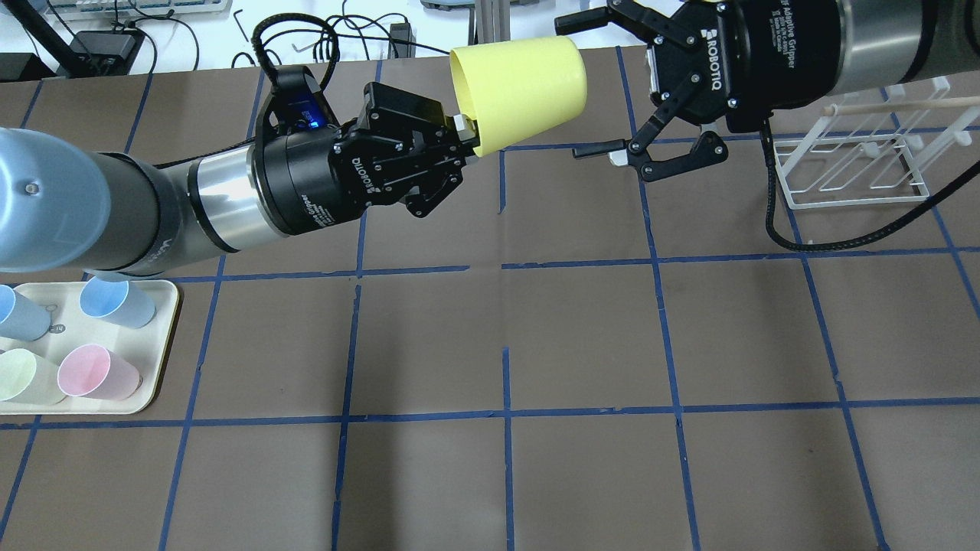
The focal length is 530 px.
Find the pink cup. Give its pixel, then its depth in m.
(88, 370), 0.806 m
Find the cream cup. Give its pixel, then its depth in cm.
(25, 376), 78.9 cm
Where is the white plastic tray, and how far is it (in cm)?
(70, 326), 87.7 cm
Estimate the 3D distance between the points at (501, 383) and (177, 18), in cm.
120.9
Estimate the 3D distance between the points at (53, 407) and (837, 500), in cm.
114.4
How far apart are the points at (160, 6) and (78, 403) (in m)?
0.97
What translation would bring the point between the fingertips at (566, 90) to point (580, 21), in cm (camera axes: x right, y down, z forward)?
0.8, -4.4, -1.5
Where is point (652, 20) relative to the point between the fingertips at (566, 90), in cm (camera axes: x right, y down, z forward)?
5.4, -3.7, -3.2
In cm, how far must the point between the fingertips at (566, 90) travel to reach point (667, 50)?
7.3
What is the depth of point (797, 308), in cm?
83.0
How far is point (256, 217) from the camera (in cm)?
39.1
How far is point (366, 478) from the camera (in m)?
0.76
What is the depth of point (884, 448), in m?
0.74
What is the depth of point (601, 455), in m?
0.75
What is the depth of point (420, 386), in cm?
80.8
